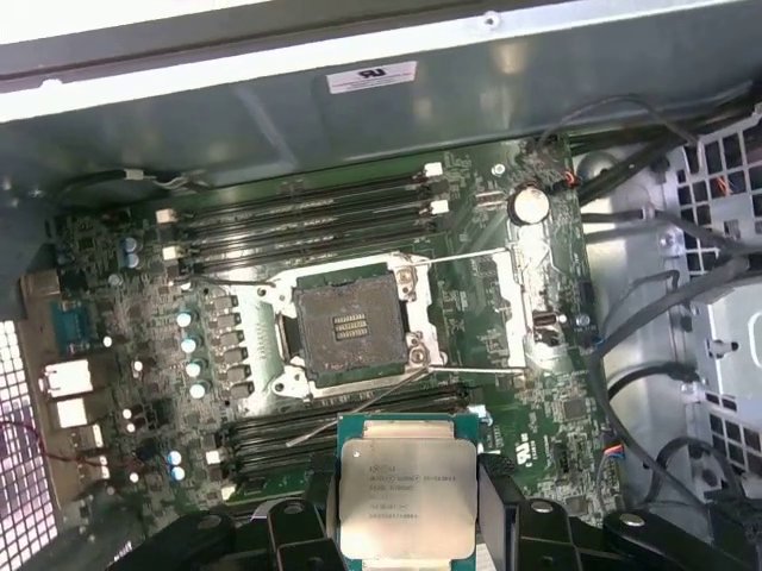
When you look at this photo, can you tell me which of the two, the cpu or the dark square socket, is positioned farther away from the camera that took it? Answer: dark square socket
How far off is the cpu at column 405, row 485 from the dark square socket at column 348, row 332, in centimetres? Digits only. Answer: 13.7
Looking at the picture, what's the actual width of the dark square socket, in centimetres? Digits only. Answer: 5.9
